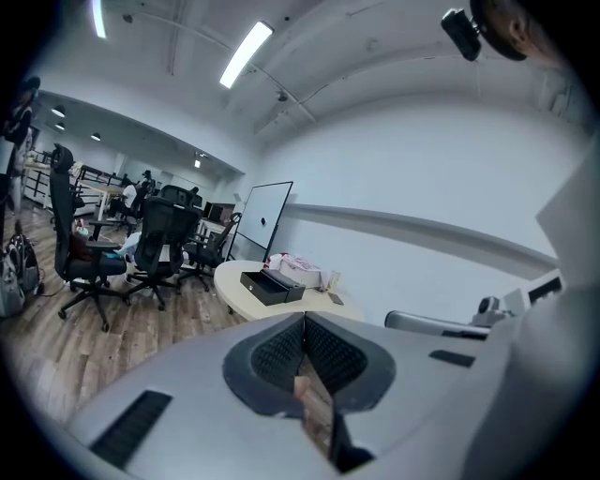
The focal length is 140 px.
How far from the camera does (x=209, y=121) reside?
2.134 metres

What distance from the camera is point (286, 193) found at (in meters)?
1.678

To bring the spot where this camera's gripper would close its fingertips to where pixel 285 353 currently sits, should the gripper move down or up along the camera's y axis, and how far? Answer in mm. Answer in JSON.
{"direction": "down", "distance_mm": 23}

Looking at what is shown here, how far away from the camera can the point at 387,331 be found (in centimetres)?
6.8

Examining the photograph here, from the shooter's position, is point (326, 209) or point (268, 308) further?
point (326, 209)

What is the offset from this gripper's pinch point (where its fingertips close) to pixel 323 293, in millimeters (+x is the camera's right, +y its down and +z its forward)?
(157, 343, 868)

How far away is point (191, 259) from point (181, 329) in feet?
2.950

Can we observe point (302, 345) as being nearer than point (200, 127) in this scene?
Yes

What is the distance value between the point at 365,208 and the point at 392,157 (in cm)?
54.0

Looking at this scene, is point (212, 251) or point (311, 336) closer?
point (311, 336)

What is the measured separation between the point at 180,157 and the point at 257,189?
3.691 m

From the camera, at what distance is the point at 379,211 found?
1.013 m

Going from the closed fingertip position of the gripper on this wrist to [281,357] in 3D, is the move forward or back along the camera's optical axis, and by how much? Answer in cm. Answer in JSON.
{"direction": "back", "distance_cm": 3.5}

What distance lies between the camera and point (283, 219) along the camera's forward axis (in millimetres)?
2018

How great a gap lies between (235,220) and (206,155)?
6.209 feet

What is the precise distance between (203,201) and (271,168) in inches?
126.17

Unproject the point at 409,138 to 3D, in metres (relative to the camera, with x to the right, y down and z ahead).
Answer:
(0.974, -0.912, 0.925)

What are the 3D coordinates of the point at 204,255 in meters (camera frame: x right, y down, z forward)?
(-1.244, 0.210, 1.617)

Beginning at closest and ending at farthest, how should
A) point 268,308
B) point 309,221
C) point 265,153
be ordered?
point 268,308 < point 309,221 < point 265,153

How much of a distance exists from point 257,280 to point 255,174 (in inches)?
118.01

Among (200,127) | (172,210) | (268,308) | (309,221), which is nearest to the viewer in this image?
(268,308)

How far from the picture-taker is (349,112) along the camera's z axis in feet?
4.993

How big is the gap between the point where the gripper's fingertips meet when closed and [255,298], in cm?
55.9

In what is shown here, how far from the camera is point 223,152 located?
8.394 ft

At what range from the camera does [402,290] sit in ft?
2.825

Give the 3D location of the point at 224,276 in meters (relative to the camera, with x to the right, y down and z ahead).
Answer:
(-0.405, 0.196, 0.683)

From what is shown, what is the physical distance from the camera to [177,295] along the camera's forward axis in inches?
48.45
